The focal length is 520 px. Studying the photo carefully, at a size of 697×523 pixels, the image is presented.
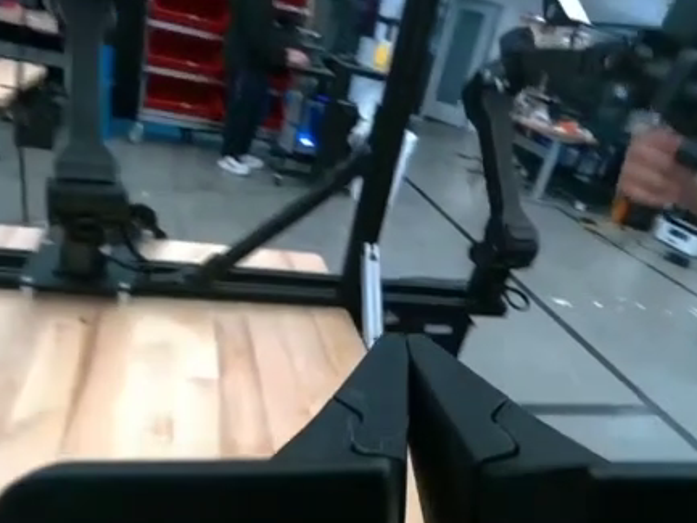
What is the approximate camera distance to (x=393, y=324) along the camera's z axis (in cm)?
81.5

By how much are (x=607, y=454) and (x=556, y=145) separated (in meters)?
4.152

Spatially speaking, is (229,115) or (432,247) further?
(229,115)

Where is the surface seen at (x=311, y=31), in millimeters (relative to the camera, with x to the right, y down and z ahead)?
(-314, -1956, 4463)

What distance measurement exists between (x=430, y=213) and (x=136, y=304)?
151.13 inches

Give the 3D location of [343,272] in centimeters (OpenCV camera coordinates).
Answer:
(-0.7, 1.7, 77.1)

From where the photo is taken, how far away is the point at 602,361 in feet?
8.759

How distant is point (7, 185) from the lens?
296.2 centimetres

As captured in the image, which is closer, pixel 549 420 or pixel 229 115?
pixel 549 420

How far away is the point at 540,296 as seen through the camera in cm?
326.4

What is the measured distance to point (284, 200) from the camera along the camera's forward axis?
386.7 centimetres

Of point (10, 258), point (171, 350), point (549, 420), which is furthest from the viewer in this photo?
point (549, 420)

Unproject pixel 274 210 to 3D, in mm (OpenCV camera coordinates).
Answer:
(-512, -356, 3640)

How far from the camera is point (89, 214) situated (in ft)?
2.060

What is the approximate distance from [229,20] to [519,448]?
4651 mm

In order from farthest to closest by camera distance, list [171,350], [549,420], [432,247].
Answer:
[432,247] > [549,420] > [171,350]

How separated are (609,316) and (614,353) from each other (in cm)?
53.2

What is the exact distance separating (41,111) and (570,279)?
3.331 metres

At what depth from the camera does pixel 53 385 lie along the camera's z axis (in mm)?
508

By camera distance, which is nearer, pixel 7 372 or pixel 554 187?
pixel 7 372

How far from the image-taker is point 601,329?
303.8 cm

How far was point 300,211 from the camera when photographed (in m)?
0.698

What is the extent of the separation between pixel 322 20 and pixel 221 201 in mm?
2009
